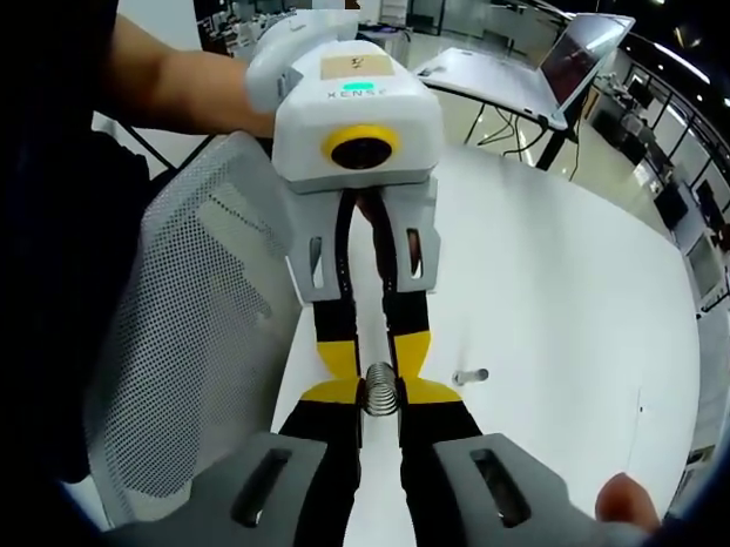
Input: Camera distance of the spot at pixel <587, 290>?
Output: About 27.8 cm.
Input: dist the spot at pixel <310, 459> to the spot at pixel <491, 228>?
Output: ~35.9 cm
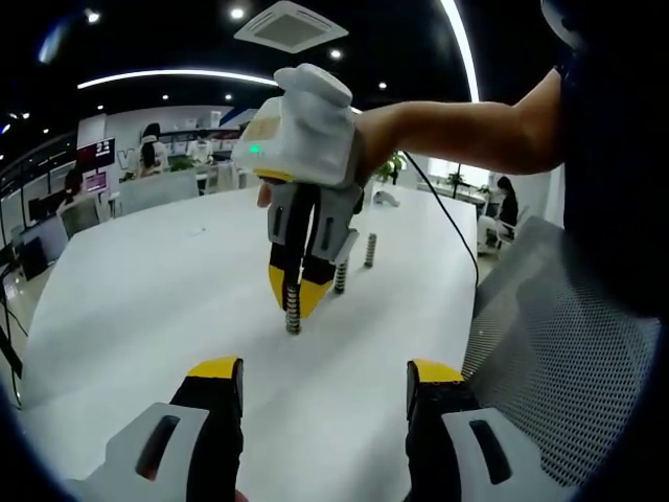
Input: Camera distance of the spot at pixel <251, 410>?
Output: About 13.7 cm.
Input: dist the spot at pixel <309, 292> to the spot at pixel <255, 87>?
Output: ~544.2 cm
